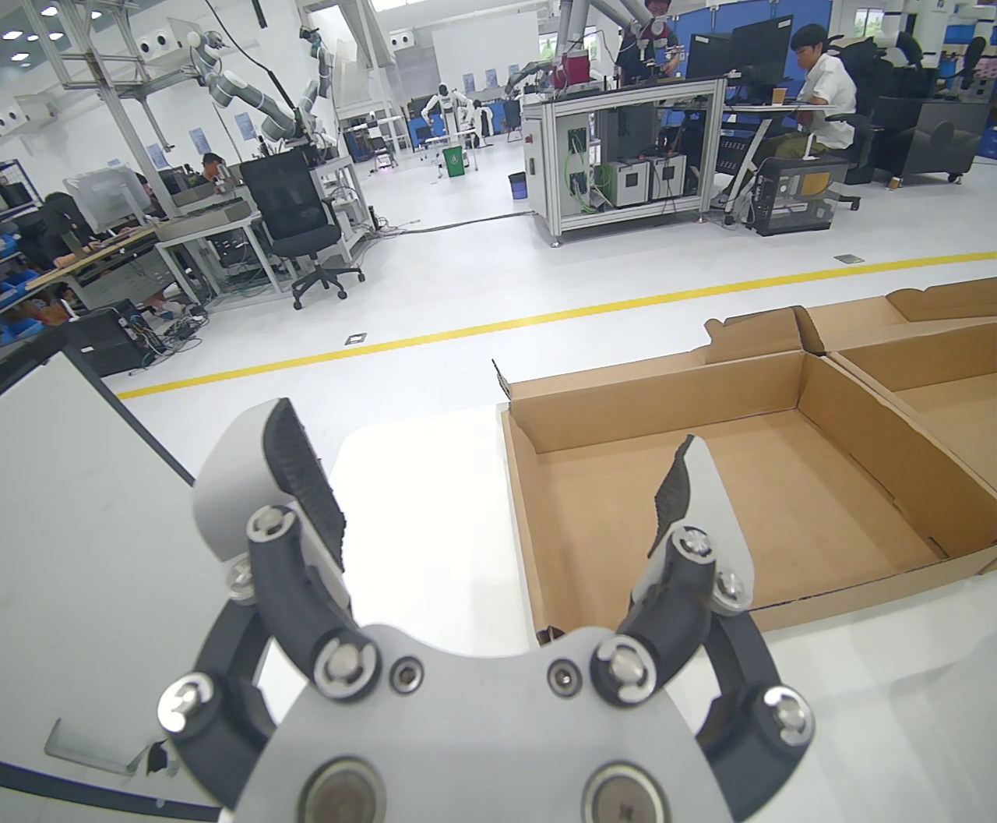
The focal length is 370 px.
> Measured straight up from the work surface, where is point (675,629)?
Point (675,629) is 227mm above the work surface.
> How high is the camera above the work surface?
The lens's height over the work surface is 307mm.
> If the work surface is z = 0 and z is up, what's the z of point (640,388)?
Measured up from the work surface, point (640,388) is at 47mm.
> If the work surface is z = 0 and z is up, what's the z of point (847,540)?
Point (847,540) is 0mm above the work surface.
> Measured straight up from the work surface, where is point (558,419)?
Measured up from the work surface, point (558,419) is at 32mm.
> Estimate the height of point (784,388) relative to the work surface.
Point (784,388) is 19mm above the work surface.
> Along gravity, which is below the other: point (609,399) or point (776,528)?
Of point (609,399) and point (776,528), point (776,528) is lower.
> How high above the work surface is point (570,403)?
Relative to the work surface, the height of point (570,403) is 45mm.
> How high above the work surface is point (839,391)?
Measured up from the work surface, point (839,391) is at 41mm.
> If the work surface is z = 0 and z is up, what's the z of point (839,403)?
Measured up from the work surface, point (839,403) is at 32mm.
